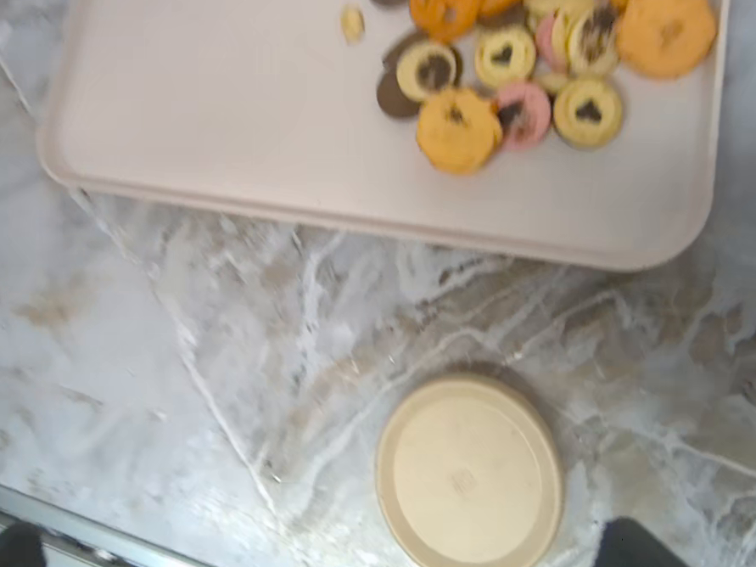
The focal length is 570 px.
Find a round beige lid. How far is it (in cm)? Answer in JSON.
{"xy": [467, 472], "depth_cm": 24.8}
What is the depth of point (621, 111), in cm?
26.3
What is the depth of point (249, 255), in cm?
32.3
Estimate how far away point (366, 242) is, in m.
0.303
